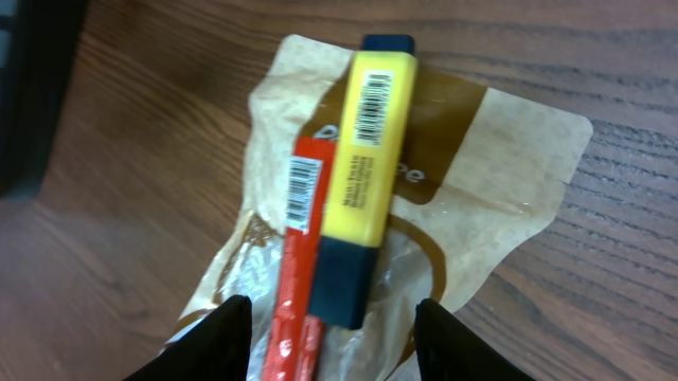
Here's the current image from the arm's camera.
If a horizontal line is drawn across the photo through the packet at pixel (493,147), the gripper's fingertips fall below it.
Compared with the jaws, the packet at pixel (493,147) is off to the right.
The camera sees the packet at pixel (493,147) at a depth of 14 cm.
